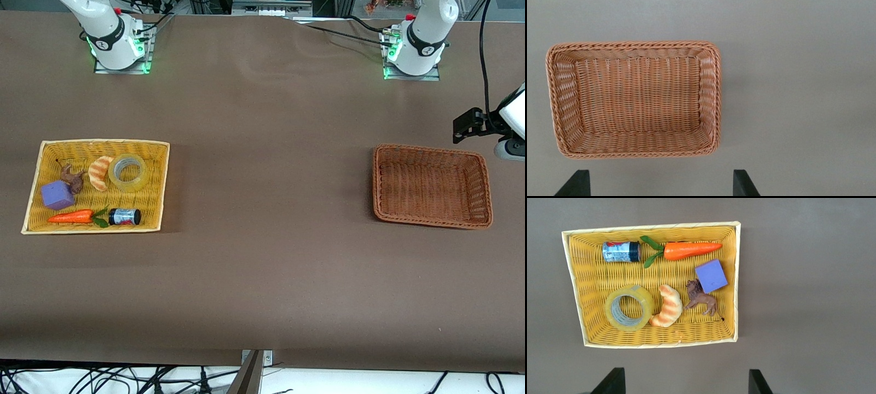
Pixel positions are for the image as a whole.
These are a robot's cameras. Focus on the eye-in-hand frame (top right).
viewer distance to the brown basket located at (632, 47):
0.48 m
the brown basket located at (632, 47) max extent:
0.34 m
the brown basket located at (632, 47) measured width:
0.24 m
